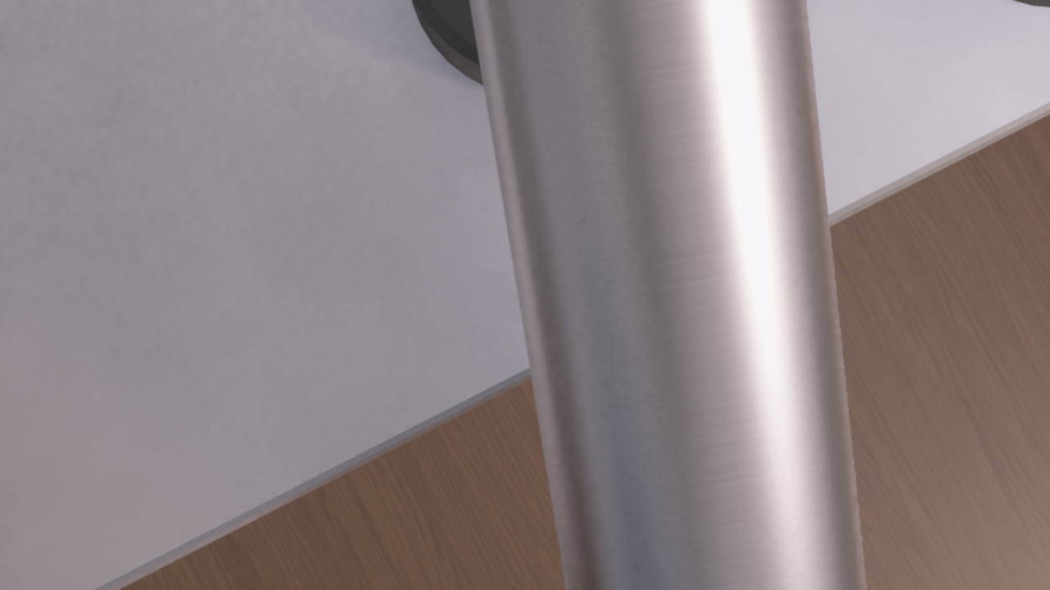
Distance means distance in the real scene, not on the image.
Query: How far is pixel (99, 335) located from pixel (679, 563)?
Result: 343 mm
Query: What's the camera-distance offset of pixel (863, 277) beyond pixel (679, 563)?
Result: 1226 mm
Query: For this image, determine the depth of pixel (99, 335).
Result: 583 mm
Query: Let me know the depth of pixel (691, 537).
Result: 280 mm
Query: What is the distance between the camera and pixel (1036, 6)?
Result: 590 mm
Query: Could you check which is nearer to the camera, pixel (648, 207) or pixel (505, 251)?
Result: Pixel (648, 207)
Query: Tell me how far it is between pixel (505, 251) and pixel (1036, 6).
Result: 192 mm
